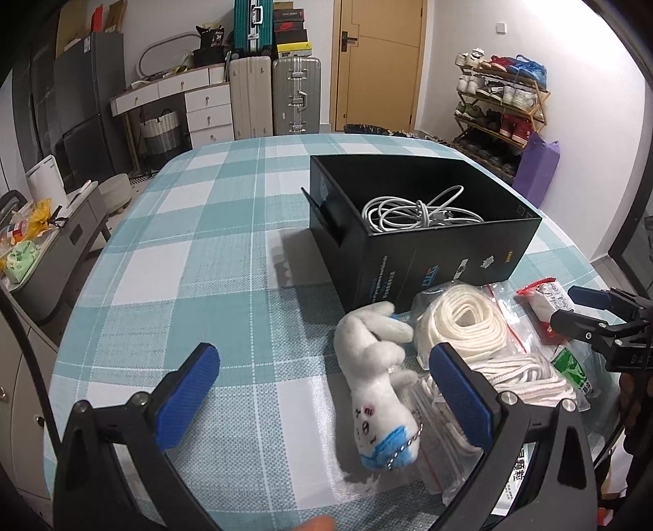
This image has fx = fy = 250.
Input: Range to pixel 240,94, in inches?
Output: 53.8 in
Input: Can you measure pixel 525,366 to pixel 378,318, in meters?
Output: 0.102 m
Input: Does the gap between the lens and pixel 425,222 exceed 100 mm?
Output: Yes
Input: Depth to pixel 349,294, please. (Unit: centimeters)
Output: 15.1 cm
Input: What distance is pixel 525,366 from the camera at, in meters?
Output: 0.110 m
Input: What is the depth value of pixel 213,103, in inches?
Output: 53.8 in
